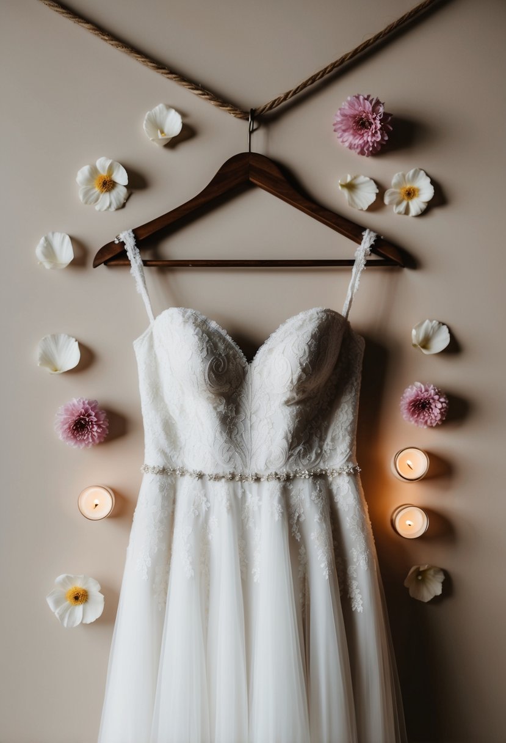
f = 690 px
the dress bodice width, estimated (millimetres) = 298
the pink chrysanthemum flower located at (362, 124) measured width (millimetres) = 87
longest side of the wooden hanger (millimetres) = 438
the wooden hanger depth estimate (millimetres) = 1023
